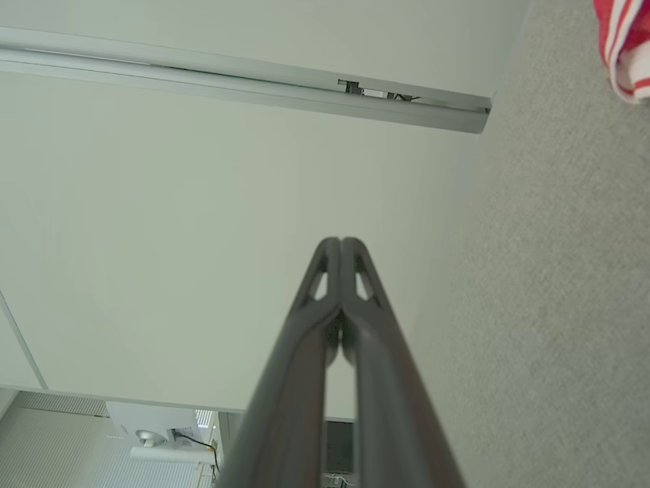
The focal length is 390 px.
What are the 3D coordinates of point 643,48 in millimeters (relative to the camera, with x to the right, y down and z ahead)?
(128, -78, 144)

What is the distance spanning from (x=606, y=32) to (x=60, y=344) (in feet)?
4.433

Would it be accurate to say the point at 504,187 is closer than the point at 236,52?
Yes

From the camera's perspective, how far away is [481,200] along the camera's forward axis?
1.128 ft

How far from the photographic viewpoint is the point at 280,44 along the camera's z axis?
61.4 centimetres

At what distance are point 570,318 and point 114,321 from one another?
1.094 m

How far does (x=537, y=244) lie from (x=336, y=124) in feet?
1.629

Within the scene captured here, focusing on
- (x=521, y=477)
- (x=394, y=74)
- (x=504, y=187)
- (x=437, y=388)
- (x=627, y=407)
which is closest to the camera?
(x=627, y=407)

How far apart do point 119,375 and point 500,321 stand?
3.983 ft

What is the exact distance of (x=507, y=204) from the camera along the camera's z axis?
29.1 cm

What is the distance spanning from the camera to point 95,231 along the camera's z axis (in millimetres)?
876

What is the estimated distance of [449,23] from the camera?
569 mm

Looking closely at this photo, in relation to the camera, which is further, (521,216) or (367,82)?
(367,82)

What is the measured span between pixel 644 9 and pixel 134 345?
3.989 ft

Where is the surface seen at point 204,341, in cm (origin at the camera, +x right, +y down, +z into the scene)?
(-32.0, 25.6, 106.2)

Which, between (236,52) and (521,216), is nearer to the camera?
(521,216)

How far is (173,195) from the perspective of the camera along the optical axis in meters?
0.800

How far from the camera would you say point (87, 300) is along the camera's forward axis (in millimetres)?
1011

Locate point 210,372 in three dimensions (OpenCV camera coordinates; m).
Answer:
(-0.326, 0.366, 1.145)

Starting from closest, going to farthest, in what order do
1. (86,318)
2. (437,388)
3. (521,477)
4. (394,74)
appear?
(521,477) < (437,388) < (394,74) < (86,318)

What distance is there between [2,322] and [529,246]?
133.6 cm

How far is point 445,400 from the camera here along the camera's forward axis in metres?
0.370

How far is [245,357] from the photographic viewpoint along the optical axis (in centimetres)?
109.2
